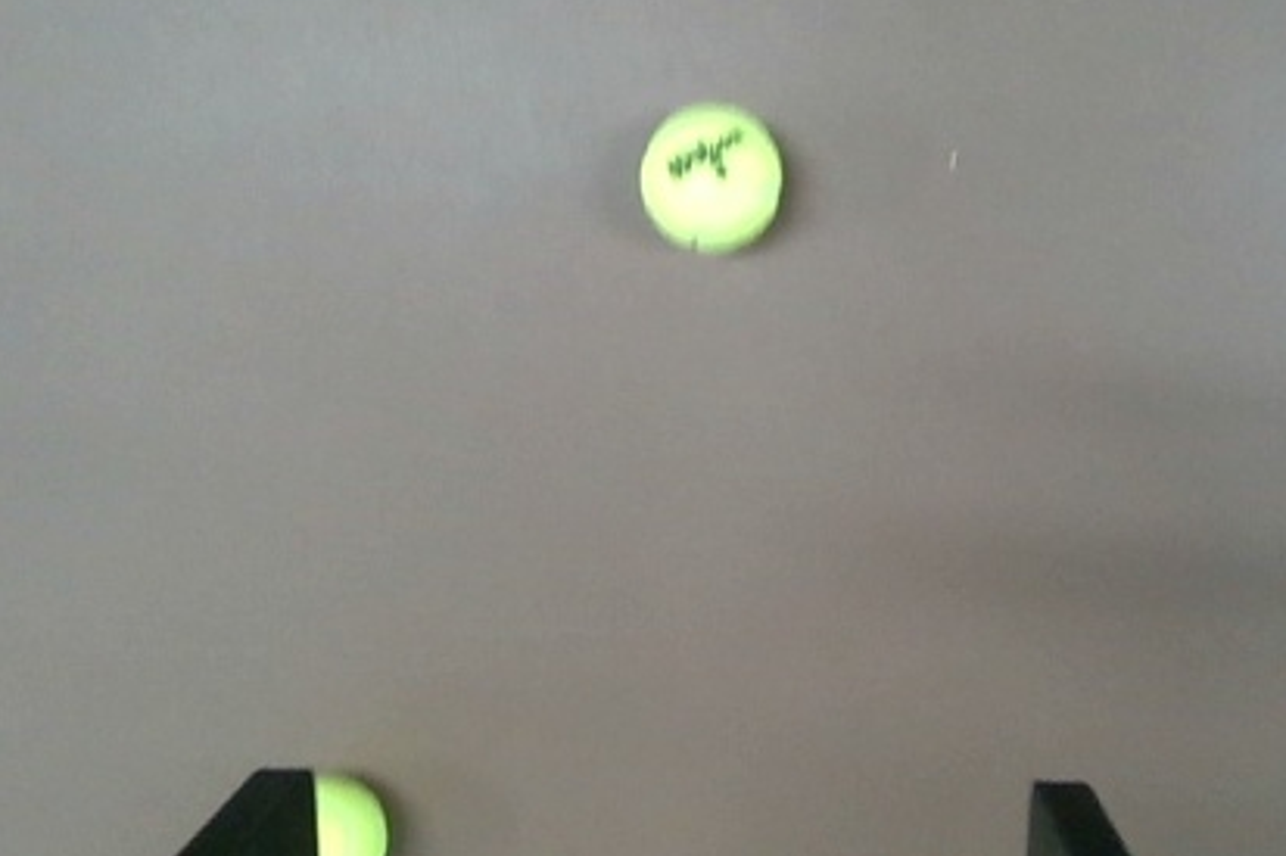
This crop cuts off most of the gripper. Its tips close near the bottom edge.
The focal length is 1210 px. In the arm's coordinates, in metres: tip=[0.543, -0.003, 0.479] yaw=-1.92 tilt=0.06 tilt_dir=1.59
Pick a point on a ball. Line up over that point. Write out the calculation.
Ball: at (711, 178)
Going straight down, the gripper lands at: (786, 408)
Error right in the image ≈ -0.031 m
Error up in the image ≈ 0.117 m
Image right, in the arm's axes = (cos(yaw), sin(yaw)) = (cos(-1.92), sin(-1.92)) = (-0.342, -0.940)
Image up, in the arm's axes = (-sin(yaw), cos(yaw)) = (0.940, -0.342)
Move = error right × image right + error up × image up = -0.031 × (-0.342, -0.940) + 0.117 × (0.940, -0.342) = (0.121, -0.011) m
Goal = tip + move = (0.543, -0.003) + (0.121, -0.011) = (0.664, -0.014) m
Length of the move = √(0.121² + (-0.011)²) = 0.121 m
Lined up to begin with (within 0.02 m)? 0.121 ≥ 0.02, so no
